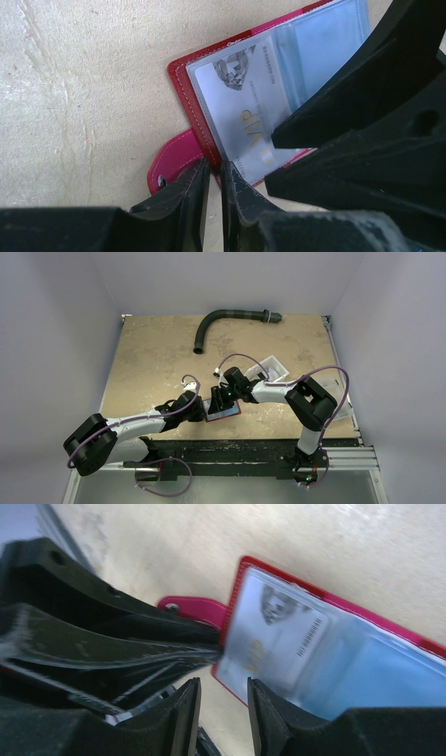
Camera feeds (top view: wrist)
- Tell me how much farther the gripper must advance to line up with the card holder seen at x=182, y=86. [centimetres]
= 2.4
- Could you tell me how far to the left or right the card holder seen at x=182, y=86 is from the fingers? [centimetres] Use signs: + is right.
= -1.8
